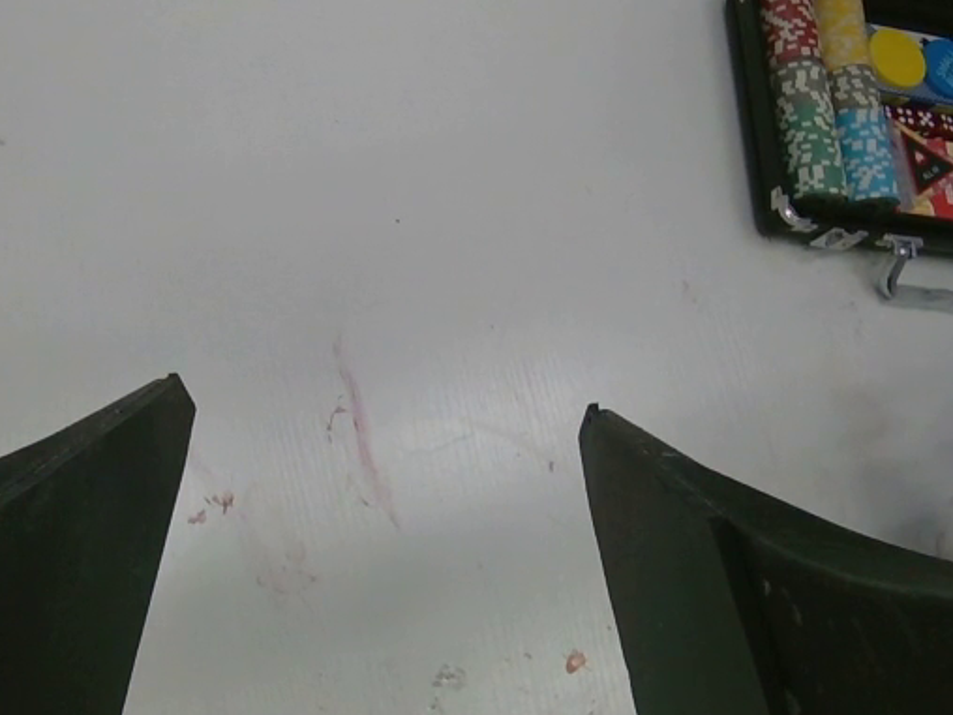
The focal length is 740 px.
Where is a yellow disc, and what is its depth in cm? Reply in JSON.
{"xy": [895, 53], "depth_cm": 55.1}
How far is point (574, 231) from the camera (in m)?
0.48
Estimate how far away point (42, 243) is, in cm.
39.4
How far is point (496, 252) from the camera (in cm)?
45.9
